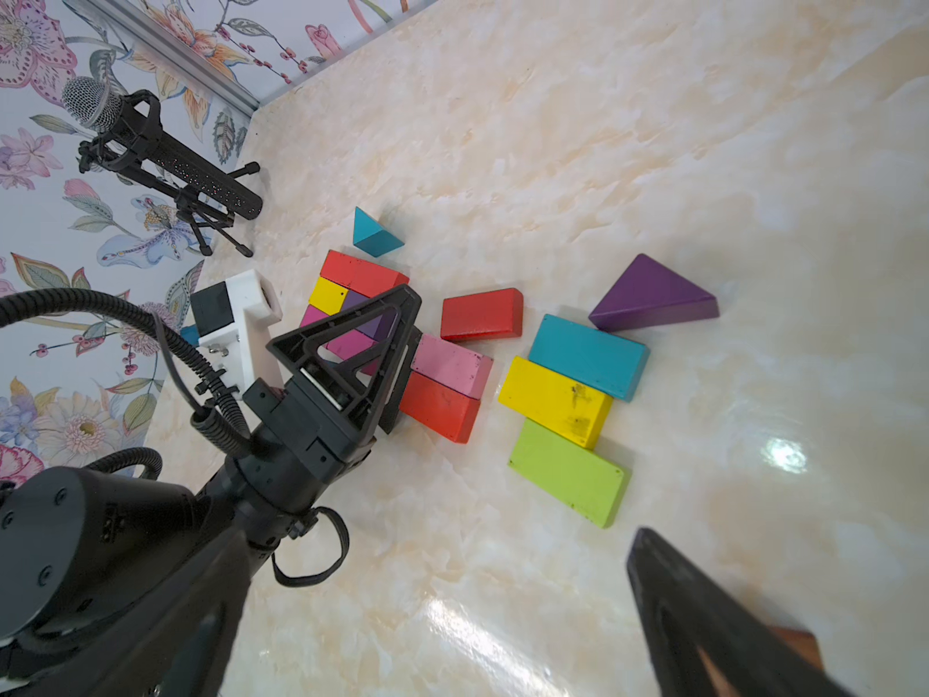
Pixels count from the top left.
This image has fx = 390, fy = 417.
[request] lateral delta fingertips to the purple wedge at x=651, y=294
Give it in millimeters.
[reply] 107 millimeters right.
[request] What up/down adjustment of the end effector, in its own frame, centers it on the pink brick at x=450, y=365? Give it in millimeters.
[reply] 55 millimeters down.
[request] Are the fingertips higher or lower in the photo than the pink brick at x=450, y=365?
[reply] Lower.
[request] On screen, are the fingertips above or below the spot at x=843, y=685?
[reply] Above.
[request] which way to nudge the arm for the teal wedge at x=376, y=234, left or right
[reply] Left.
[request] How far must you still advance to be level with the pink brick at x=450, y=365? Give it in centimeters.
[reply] ~17.8 centimeters.
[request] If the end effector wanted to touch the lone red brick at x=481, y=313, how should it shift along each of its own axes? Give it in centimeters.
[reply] 2.9 centimeters right; 2.2 centimeters down; 19.0 centimeters forward.
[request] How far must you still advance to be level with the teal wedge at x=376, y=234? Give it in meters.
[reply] ~0.291 meters.
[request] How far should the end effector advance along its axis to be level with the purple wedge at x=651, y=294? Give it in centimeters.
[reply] ~12.2 centimeters.
